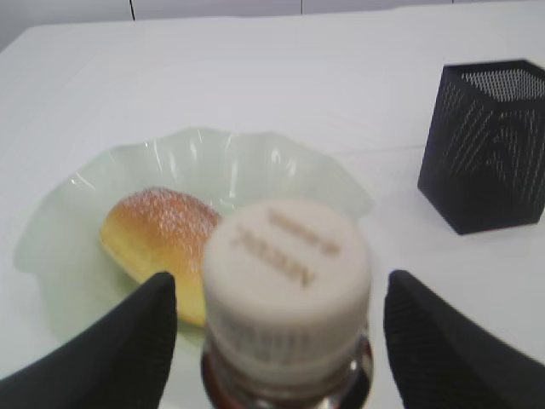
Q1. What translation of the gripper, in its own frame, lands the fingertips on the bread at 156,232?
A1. It's 0.072 m left, 0.039 m down and 0.122 m forward in the gripper's frame.

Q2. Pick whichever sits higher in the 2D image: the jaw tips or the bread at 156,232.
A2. In the 2D image, the bread at 156,232 appears higher than the jaw tips.

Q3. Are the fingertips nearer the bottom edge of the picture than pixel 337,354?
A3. No.

